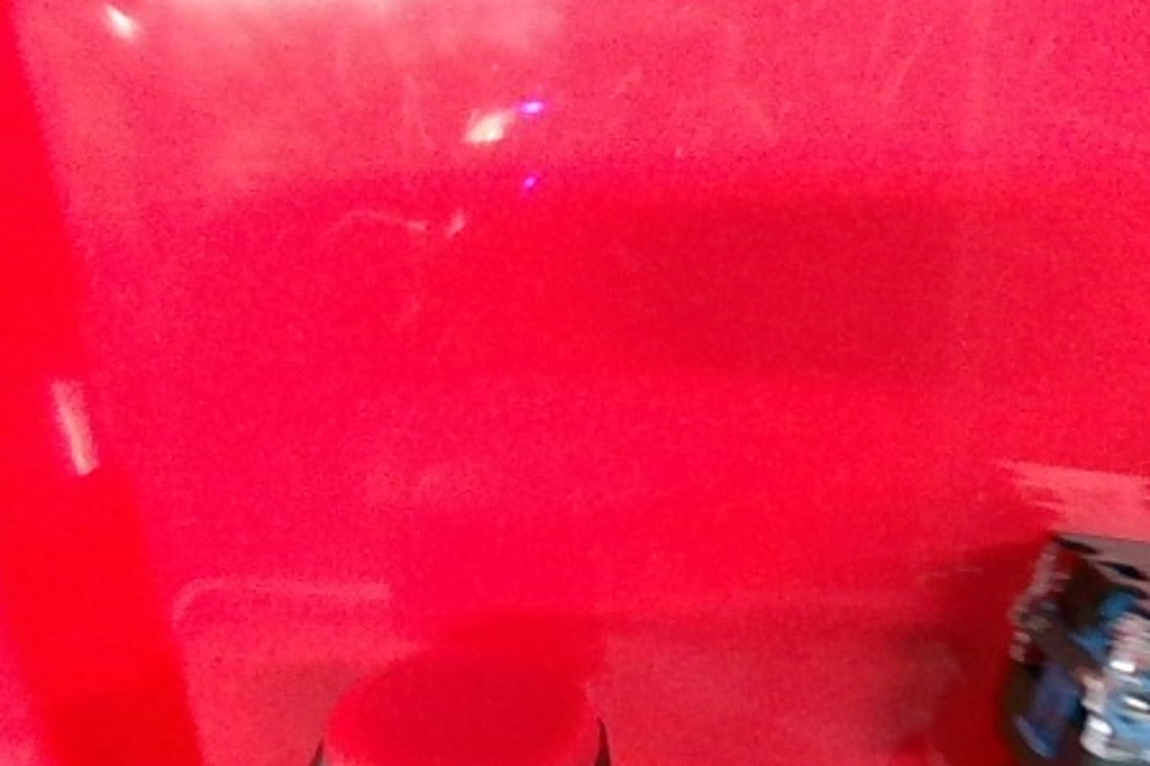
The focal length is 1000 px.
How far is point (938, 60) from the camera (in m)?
0.145
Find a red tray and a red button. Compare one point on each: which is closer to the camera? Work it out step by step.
Red tray: at (621, 249), depth: about 15.6 cm
Red button: at (462, 741), depth: about 12.9 cm
Depths: 12.9 < 15.6
Answer: red button
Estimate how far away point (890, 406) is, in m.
0.163
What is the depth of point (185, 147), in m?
0.152
